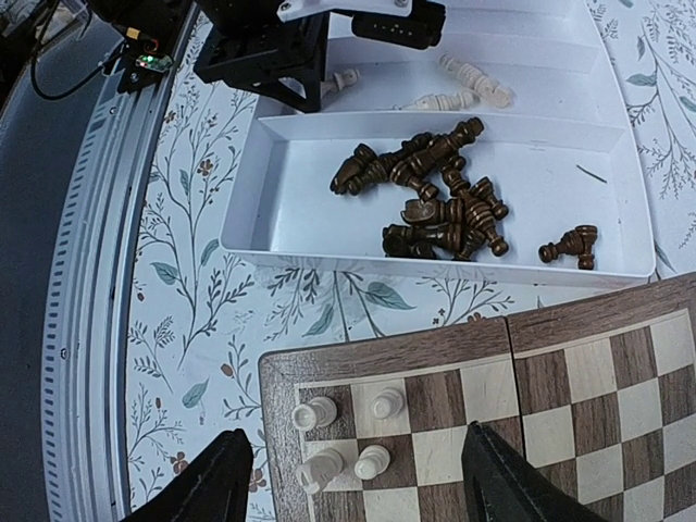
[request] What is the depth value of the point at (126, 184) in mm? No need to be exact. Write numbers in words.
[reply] Three hundred twelve millimetres.
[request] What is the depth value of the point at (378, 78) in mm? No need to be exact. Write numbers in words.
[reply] Two hundred seventy-five millimetres.
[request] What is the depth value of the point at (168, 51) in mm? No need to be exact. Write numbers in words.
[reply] Three hundred fifty-one millimetres.
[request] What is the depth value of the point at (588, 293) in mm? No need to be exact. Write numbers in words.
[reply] One hundred ninety-seven millimetres.
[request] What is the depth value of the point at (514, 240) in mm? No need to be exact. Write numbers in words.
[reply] Two hundred seventeen millimetres.
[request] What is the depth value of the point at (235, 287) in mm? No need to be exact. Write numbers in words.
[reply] Two hundred fifty-four millimetres.
